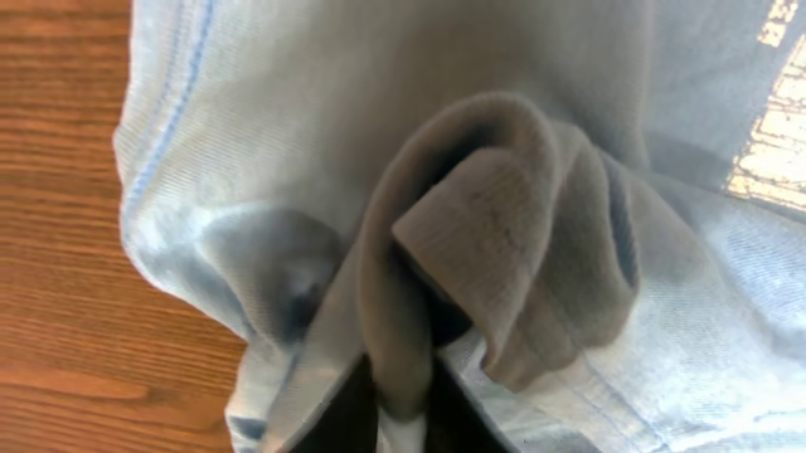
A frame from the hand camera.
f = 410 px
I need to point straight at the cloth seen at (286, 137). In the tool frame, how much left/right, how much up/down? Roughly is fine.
Left 3 cm, up 5 cm.
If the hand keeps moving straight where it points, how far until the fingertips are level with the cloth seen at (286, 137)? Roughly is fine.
Approximately 3 cm.
